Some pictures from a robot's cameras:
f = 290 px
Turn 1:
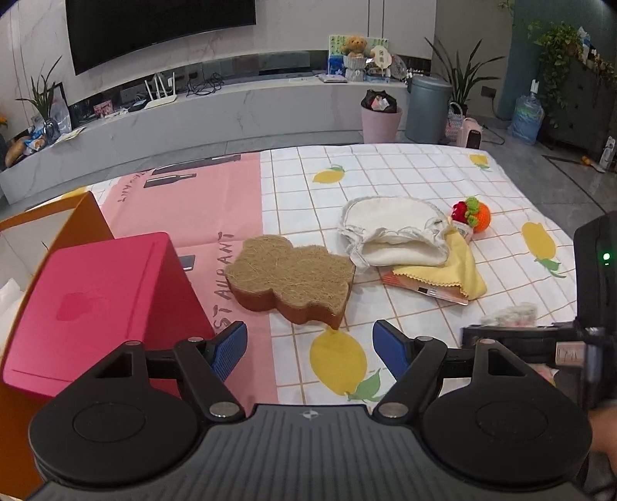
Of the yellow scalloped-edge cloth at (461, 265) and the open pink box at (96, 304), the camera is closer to the open pink box.
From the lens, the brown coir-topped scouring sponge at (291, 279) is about 256mm away.
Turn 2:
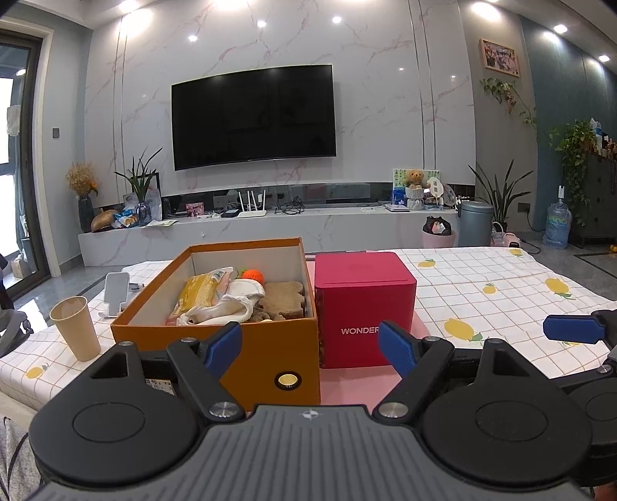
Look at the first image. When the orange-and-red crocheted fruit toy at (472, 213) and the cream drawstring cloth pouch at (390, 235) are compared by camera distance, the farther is the orange-and-red crocheted fruit toy.
